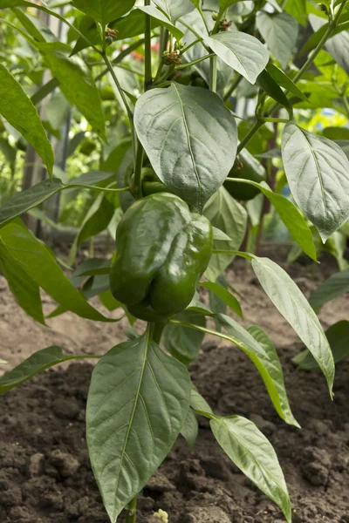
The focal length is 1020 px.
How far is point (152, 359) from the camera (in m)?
0.796
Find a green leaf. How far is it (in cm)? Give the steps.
Pixel: (296, 312)
Edges: (256, 256), (332, 385)
Size in pixels = sqrt((332 - 256)^2 + (385 - 256)^2) = 150 px
True size ≈ 11.6 cm
Depth = focal length * true size / size in pixels = 1020 * 11.6 / 150 = 78.9 cm
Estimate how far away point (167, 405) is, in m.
0.762
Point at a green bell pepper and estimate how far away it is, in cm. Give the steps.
Pixel: (160, 256)
Edges: (144, 319), (174, 194)
Size in pixels = sqrt((174 - 144)^2 + (319 - 194)^2) = 129 px
True size ≈ 9.7 cm
Depth = focal length * true size / size in pixels = 1020 * 9.7 / 129 = 76.7 cm
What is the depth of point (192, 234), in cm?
78.7
